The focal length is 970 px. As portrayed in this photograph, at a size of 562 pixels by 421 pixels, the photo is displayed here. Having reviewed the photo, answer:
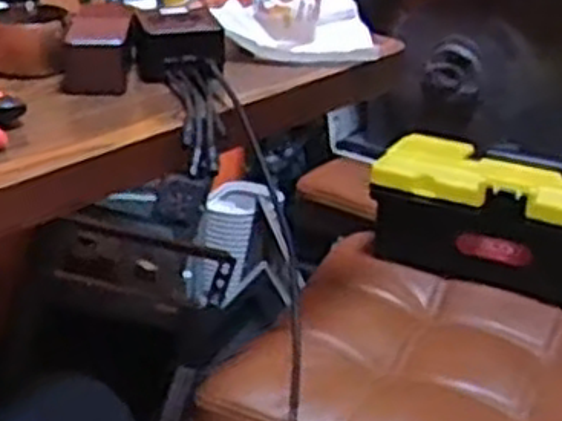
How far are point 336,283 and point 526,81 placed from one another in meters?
0.352

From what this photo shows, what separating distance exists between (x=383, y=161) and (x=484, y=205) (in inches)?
4.93

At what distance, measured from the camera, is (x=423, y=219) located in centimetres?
111.4

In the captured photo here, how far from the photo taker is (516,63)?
48.63 inches

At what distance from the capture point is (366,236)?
3.868ft

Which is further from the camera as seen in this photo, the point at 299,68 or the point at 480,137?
the point at 480,137

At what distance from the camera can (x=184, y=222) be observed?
4.600 ft

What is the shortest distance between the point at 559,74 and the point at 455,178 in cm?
25.0

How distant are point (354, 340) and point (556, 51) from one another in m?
0.451

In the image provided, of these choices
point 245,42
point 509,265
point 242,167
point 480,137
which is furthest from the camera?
point 242,167

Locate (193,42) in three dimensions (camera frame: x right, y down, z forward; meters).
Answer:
(-0.079, -0.152, 0.871)

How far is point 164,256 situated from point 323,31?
46.3cm

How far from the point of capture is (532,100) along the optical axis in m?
1.268

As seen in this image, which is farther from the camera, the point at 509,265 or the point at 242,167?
the point at 242,167

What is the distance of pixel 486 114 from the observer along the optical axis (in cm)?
126.9

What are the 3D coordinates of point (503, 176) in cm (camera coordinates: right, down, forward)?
(23.1, -3.7, 107.9)

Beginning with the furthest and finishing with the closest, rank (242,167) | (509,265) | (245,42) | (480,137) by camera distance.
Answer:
1. (242,167)
2. (480,137)
3. (509,265)
4. (245,42)

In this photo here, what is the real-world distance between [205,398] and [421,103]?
56.9cm

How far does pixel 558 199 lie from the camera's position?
3.453 ft

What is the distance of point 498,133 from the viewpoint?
4.234 ft

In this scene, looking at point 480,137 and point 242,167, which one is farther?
point 242,167

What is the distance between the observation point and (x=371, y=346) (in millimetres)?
1016

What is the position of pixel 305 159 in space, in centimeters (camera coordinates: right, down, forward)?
(4.0, -9.1, 175.3)
